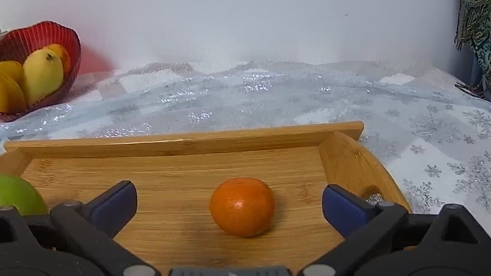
Which way the glittery pale cloth at pixel (446, 146) moves to reach the orange at pixel (242, 205), left or right in the image: left.
The vertical direction in the picture that takes the glittery pale cloth at pixel (446, 146) to the orange at pixel (242, 205) is down.
